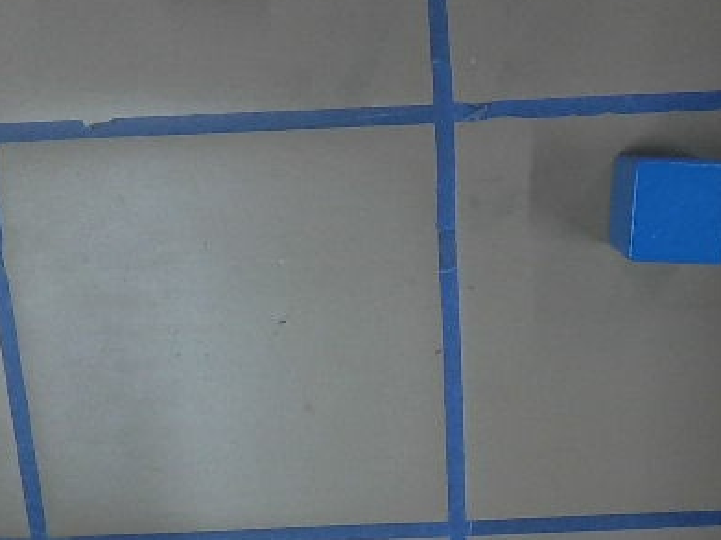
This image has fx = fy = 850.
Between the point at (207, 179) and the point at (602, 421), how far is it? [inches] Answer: 10.1
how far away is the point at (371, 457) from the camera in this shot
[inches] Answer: 19.4
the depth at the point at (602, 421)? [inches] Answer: 18.7
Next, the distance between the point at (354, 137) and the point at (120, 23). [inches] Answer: 5.2
